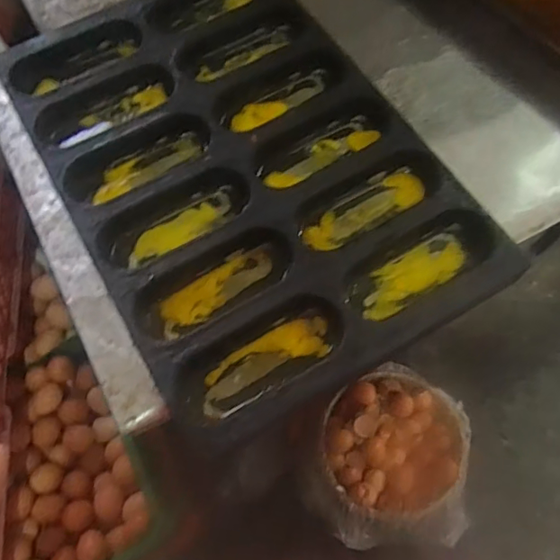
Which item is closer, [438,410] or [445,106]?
[445,106]

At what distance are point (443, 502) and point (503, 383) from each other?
464mm

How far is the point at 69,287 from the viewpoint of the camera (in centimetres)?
61.8

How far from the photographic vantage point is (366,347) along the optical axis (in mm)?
540

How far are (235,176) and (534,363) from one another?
99.9 centimetres

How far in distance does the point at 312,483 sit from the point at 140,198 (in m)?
0.76

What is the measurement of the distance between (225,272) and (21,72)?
399mm

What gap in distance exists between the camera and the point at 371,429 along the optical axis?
996 mm

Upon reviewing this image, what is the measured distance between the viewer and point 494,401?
4.312ft

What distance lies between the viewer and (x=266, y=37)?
0.76m

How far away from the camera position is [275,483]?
112.2cm

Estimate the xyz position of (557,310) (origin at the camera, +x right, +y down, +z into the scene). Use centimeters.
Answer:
(71.2, 7.8, 137.8)

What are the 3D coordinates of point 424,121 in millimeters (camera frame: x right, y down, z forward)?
(192, -212, 714)

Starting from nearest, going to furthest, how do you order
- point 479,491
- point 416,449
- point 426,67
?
point 426,67, point 416,449, point 479,491

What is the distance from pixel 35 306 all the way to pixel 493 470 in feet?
3.56

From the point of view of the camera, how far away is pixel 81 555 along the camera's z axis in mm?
724

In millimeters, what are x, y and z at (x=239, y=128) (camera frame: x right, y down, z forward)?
(-54, -196, 690)

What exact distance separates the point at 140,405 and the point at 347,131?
1.373 ft

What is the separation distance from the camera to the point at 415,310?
574 mm

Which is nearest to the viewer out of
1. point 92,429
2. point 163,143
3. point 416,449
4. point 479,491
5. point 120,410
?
point 120,410

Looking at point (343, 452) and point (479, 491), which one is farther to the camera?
point (479, 491)

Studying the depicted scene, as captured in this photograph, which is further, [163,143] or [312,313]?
[163,143]

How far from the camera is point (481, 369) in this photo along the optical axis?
4.358 ft
